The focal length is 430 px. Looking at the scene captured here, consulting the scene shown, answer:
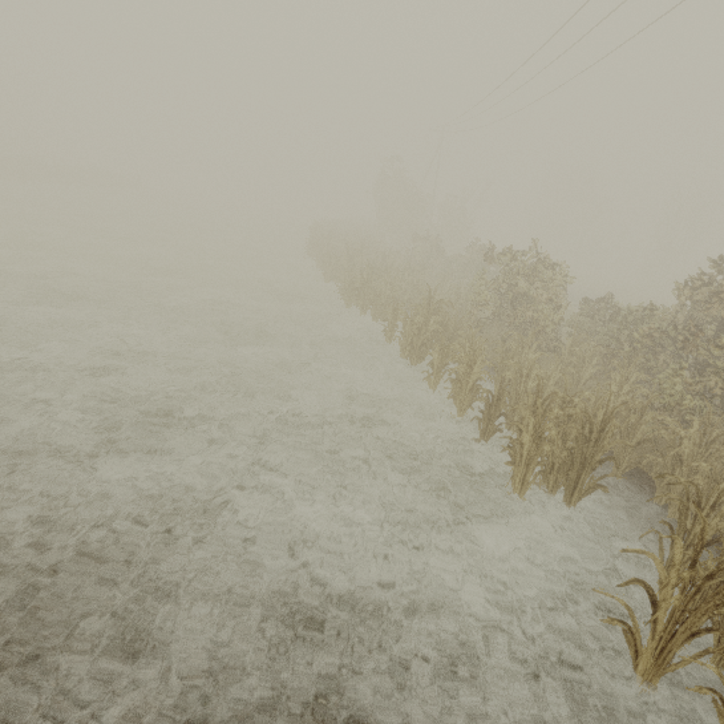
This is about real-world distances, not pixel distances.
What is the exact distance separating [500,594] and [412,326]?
7441mm

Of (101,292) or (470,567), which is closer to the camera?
(470,567)

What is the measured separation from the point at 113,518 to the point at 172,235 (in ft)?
83.2

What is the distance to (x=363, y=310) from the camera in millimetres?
15429

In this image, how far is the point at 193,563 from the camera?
4.59 meters

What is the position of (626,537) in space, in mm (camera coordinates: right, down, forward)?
(3915, 2595, 6141)

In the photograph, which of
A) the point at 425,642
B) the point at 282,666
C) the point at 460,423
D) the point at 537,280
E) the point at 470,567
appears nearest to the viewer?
the point at 282,666

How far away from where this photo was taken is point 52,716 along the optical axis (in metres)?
3.19

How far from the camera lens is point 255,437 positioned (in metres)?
7.06

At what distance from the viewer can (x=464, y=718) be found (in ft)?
11.8

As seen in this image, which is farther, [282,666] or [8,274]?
[8,274]

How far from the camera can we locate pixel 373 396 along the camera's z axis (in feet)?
30.9

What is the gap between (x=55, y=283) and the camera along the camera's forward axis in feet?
42.9

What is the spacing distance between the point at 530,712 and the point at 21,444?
6775 millimetres

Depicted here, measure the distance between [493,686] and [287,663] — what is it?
1.90 m

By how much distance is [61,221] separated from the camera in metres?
24.6

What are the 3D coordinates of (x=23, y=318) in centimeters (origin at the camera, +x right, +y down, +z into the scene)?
(-777, -101, 1009)

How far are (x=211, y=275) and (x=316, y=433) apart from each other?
12701 mm

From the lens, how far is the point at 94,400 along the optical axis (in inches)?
287

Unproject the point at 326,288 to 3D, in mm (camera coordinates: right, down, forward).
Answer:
(-1608, -3321, 19403)

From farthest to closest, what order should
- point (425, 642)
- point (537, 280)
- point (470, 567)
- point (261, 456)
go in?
point (537, 280) → point (261, 456) → point (470, 567) → point (425, 642)

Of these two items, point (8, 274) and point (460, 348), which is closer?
point (460, 348)

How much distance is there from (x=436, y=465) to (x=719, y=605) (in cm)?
414
